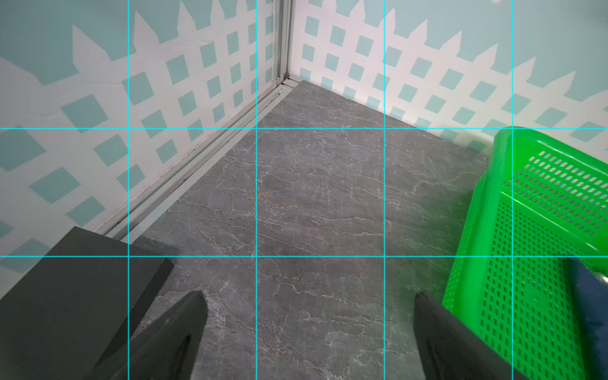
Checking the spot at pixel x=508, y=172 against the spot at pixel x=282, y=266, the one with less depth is the spot at pixel x=282, y=266.
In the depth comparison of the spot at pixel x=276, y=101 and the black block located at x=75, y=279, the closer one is the black block located at x=75, y=279.
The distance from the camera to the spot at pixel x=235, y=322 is 21 centimetres.
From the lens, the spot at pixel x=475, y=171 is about 40 centimetres away.
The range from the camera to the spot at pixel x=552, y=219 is 34 centimetres.
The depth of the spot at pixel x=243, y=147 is 34 centimetres.
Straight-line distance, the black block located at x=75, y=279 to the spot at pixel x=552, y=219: 62 centimetres.
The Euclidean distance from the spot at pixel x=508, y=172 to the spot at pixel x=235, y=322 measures 44 centimetres.
